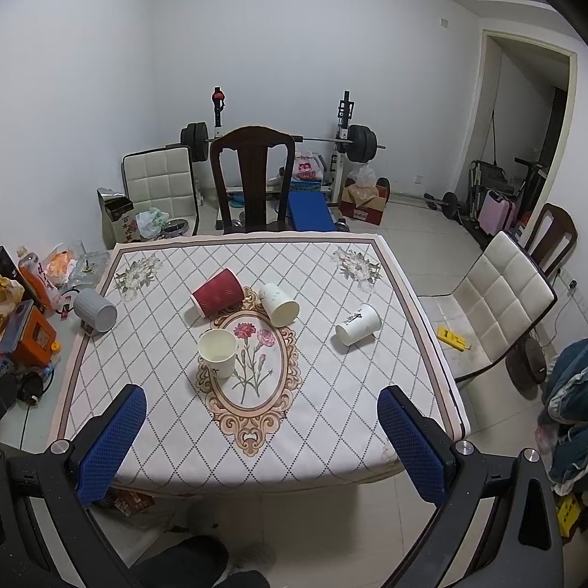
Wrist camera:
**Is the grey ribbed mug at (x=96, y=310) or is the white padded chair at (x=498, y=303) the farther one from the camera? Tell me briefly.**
That would be the white padded chair.

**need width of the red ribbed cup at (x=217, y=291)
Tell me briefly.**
My estimate is 0.110 m.

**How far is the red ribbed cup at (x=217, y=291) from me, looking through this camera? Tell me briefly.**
Approximately 0.620 m.

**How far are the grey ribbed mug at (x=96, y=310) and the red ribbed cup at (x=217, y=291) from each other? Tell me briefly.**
Approximately 0.296 m.

